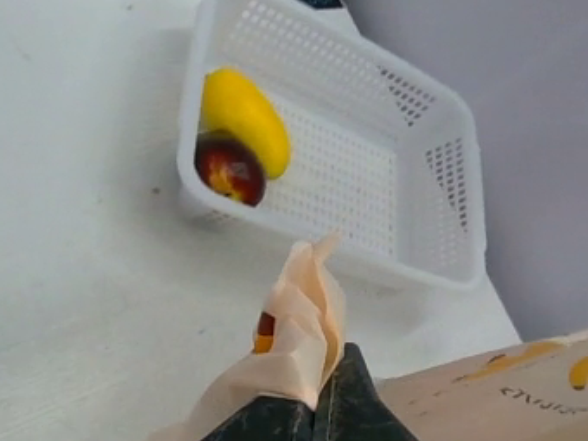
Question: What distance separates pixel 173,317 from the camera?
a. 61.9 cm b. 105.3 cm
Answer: a. 61.9 cm

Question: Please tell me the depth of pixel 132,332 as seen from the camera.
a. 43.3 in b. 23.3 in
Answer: b. 23.3 in

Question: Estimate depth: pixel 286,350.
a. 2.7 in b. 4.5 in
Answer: b. 4.5 in

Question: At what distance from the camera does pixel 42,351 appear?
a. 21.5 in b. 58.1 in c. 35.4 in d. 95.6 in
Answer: a. 21.5 in

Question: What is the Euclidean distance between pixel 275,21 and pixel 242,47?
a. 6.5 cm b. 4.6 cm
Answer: b. 4.6 cm

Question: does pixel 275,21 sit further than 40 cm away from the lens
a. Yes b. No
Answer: a. Yes

